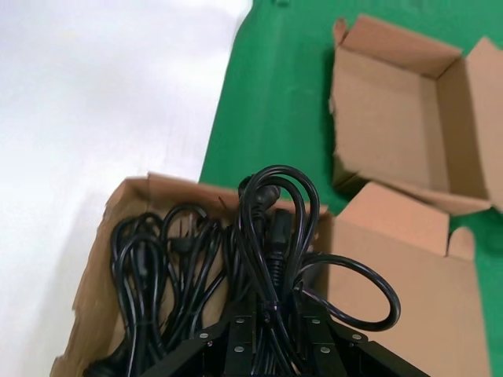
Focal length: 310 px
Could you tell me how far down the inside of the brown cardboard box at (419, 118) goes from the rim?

Approximately 5.2 centimetres

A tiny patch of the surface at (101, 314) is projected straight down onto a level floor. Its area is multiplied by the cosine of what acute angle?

Approximately 62°

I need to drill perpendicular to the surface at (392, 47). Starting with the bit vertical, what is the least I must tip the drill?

Approximately 82°

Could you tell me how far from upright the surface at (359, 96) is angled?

Approximately 88°

